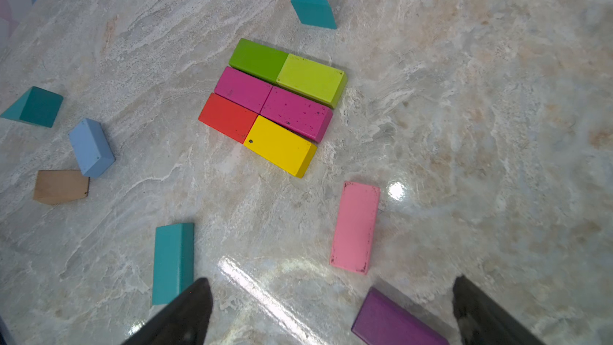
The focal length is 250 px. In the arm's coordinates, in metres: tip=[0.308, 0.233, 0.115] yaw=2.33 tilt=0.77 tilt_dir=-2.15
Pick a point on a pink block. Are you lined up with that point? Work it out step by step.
Pink block: pixel (352, 242)
Where the gripper would land if lowered straight down: (364, 261)
Offset right in the picture ≈ -0.009 m
Offset up in the picture ≈ 0.013 m
Picture right, in the arm's axes = (cos(yaw), sin(yaw)) = (cos(2.33), sin(2.33)) = (-0.688, 0.725)
Picture up, in the arm's axes = (-sin(yaw), cos(yaw)) = (-0.725, -0.688)
Move = offset right * picture right + offset up * picture up = -0.009 * (-0.688, 0.725) + 0.013 * (-0.725, -0.688) = (-0.003, -0.015) m
Goal = tip + move = (0.308, 0.233) + (-0.003, -0.015) = (0.305, 0.218) m
Distance to move = sqrt((-0.003)^2 + (-0.015)^2) = 0.015 m
Lined up (within 0.02 m)? 0.015 < 0.02, so yes
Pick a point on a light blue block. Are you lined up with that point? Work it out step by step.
Light blue block: pixel (91, 147)
Where the gripper would land if lowered straight down: (364, 261)
Offset right in the picture ≈ -0.294 m
Offset up in the picture ≈ 0.097 m
Picture right, in the arm's axes = (cos(yaw), sin(yaw)) = (cos(2.33), sin(2.33)) = (-0.688, 0.725)
Picture up, in the arm's axes = (-sin(yaw), cos(yaw)) = (-0.725, -0.688)
Move = offset right * picture right + offset up * picture up = -0.294 * (-0.688, 0.725) + 0.097 * (-0.725, -0.688) = (0.132, -0.280) m
Goal = tip + move = (0.308, 0.233) + (0.132, -0.280) = (0.440, -0.047) m
Distance to move = sqrt(0.132^2 + (-0.280)^2) = 0.310 m
Lined up (within 0.02 m)? 0.310 >= 0.02, so no
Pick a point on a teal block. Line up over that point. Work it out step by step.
Teal block: pixel (174, 236)
Where the gripper would land if lowered straight down: (364, 261)
Offset right in the picture ≈ -0.169 m
Offset up in the picture ≈ 0.014 m
Picture right, in the arm's axes = (cos(yaw), sin(yaw)) = (cos(2.33), sin(2.33)) = (-0.688, 0.725)
Picture up, in the arm's axes = (-sin(yaw), cos(yaw)) = (-0.725, -0.688)
Move = offset right * picture right + offset up * picture up = -0.169 * (-0.688, 0.725) + 0.014 * (-0.725, -0.688) = (0.106, -0.132) m
Goal = tip + move = (0.308, 0.233) + (0.106, -0.132) = (0.414, 0.101) m
Distance to move = sqrt(0.106^2 + (-0.132)^2) = 0.169 m
Already lined up (within 0.02 m)? 0.169 >= 0.02, so no
